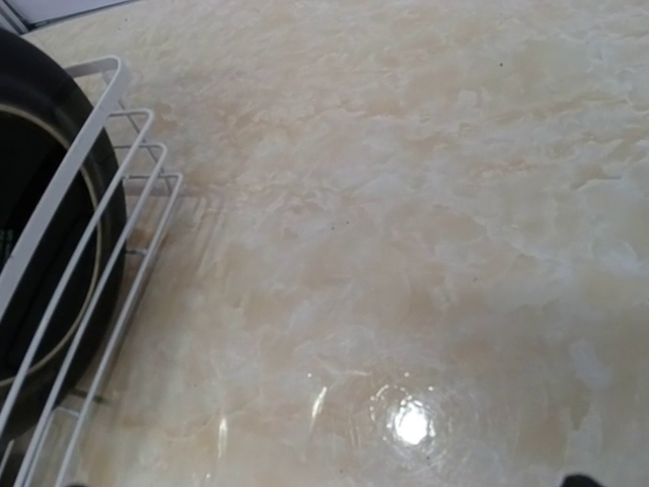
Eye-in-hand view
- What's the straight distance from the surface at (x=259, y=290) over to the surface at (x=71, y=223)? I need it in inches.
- Approx. 4.5 inches
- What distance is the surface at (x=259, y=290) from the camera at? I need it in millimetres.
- Approx. 304 millimetres
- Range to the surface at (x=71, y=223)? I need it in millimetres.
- Approx. 270 millimetres
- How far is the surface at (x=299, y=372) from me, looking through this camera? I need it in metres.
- Approx. 0.268 metres
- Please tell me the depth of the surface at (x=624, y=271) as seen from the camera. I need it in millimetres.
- Approx. 234 millimetres
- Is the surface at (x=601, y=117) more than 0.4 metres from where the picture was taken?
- No
